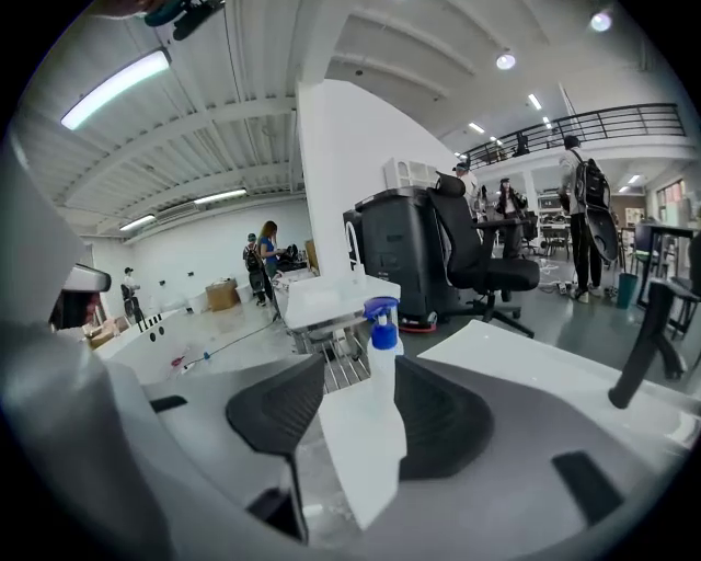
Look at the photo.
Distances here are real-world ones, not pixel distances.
How far is it from the spot at pixel (272, 343) over to the spot at pixel (265, 315)? -> Roughly 4.0 feet.
Depth of the spot at pixel (375, 403) from the viewer? -> Approximately 0.7 feet.
Which object has the greater depth, the spot at pixel (374, 215) or the spot at pixel (265, 315)? -> The spot at pixel (265, 315) is further away.
Of the two, the spot at pixel (392, 328) and the spot at pixel (421, 169), which one is farther back? -> I think the spot at pixel (421, 169).
Please determine how far apart the spot at pixel (374, 215) and the spot at pixel (372, 137) are. -> About 6.6 feet.
How far does the camera sit from the spot at pixel (372, 137)? -> 7.1 feet or so.
